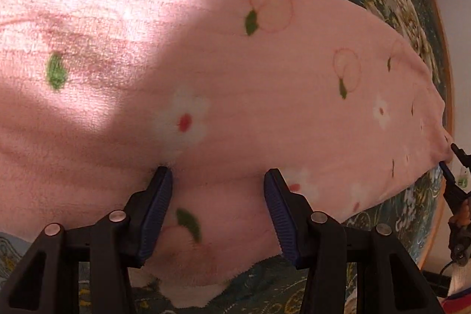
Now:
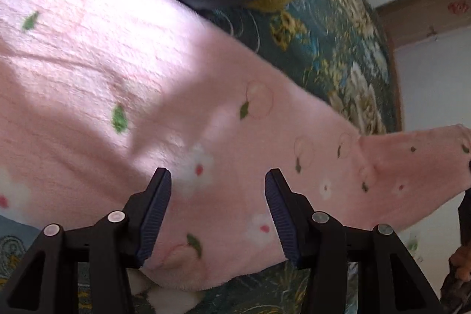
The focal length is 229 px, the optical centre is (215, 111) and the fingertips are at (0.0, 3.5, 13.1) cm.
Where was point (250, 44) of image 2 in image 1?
out of view
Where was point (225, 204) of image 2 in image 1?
[232, 161]
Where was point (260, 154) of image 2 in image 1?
[282, 83]
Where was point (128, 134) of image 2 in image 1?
[68, 89]
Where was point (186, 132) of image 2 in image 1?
[161, 69]
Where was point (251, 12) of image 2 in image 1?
out of view
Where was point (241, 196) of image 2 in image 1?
[256, 147]
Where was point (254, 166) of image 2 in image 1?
[274, 101]
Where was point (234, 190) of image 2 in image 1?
[244, 141]
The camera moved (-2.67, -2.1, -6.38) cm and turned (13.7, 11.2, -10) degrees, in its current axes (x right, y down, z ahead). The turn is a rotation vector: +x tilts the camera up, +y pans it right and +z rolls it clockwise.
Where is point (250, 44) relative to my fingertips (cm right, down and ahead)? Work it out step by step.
Match in image 1: out of view, so can't triangulate
Estimated depth ≈ 28.8 cm
Right of the camera ≈ 4.6 cm
Down from the camera ≈ -8.7 cm
From the fingertips = (right, down, depth) - fingertips = (4.6, -8.7, 28.8) - (0.0, 3.5, 13.1) = (4.6, -12.2, 15.7) cm
Would the fingertips close on that exact spot? no
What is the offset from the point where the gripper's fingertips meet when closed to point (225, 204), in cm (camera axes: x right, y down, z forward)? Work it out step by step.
Match in image 1: (232, 161)
Lens distortion: small
Without the rotation = (232, 161) rotated by (-13.7, -11.2, 10) degrees = (172, 222)
Shift in x = 172 - 225 = -53 px
Pixels from centre = 172 - 215 = -43 px
Depth = (focal length · move right - pixels from centre · move ahead) / shift = (229 · (-2.67) - (-43) · (-6.38)) / (-53) = (-611.43 - 274.34) / (-53) = -885.77 / (-53) = 16.7 cm
Right of the camera ≈ 0.8 cm
Down from the camera ≈ 7.2 cm
From the fingertips = (right, down, depth) - fingertips = (0.8, 7.2, 16.7) - (0.0, 3.5, 13.1) = (0.8, 3.7, 3.6) cm
Would the fingertips close on that exact spot? no
